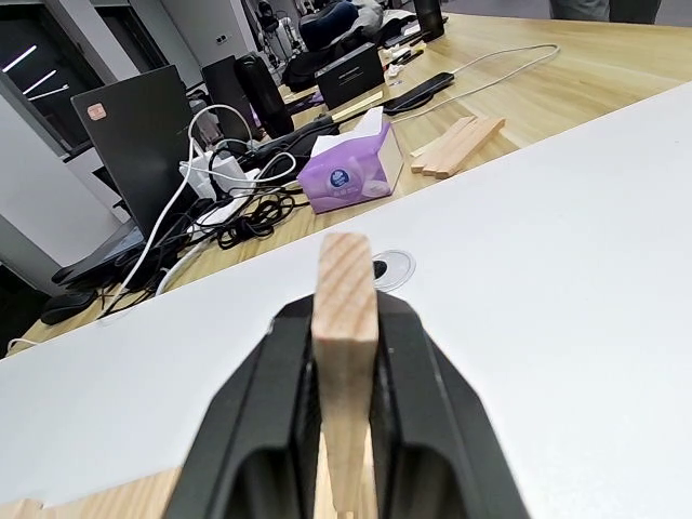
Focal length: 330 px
The real-world distance between the point at 123,357 and the point at 216,322 is approximately 5.2 inches.
From the viewpoint of this photo, the point at 314,226 is 18.3 inches away.
Of the point at 661,360 and the point at 254,281, nearest the camera position is the point at 661,360.
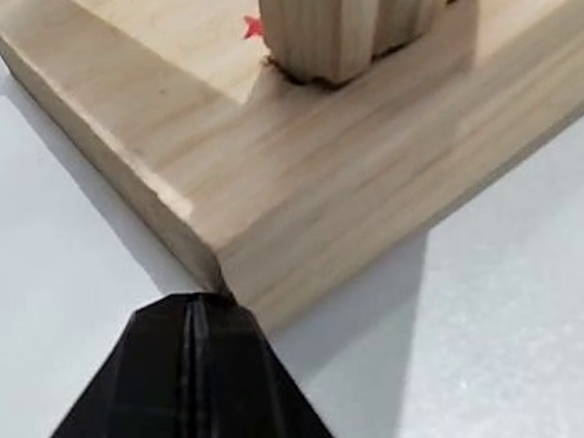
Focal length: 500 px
The real-world distance between the point at 563,149 and the point at 76,147 is approximately 4.9 inches.
From the viewpoint of this photo, the point at 320,290 is 4.0 inches away.
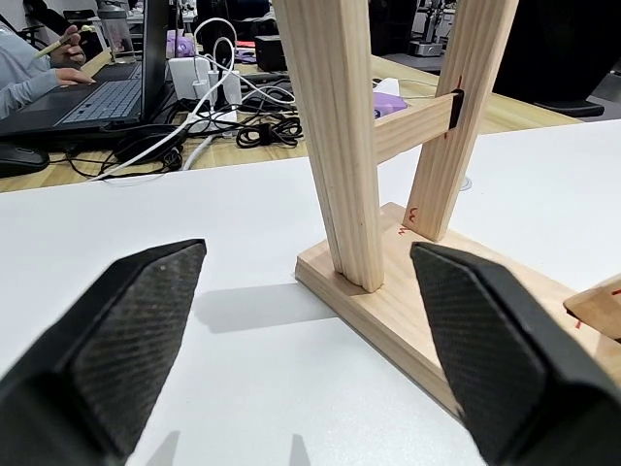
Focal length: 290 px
The real-world distance between the point at 377,198 and the point at 385,135 is approximately 1.4 inches.
From the viewpoint of this photo, the point at 284,440 is 6.7 inches away.
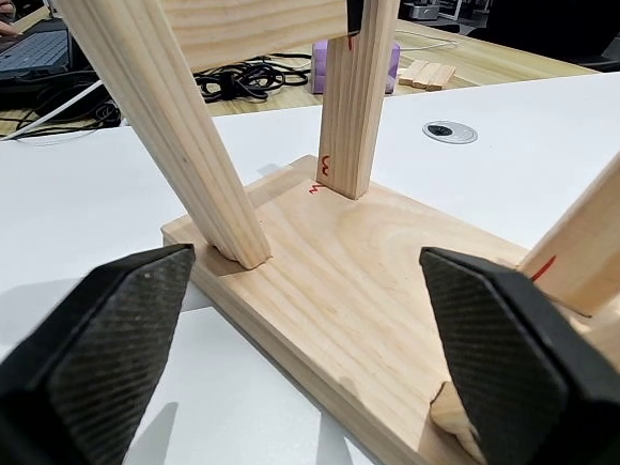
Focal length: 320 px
The real-world distance between the point at 421,106 and the point at 238,282 is approximately 15.4 inches.
From the viewpoint of this photo, the point at 238,282 is 6.4 inches away.
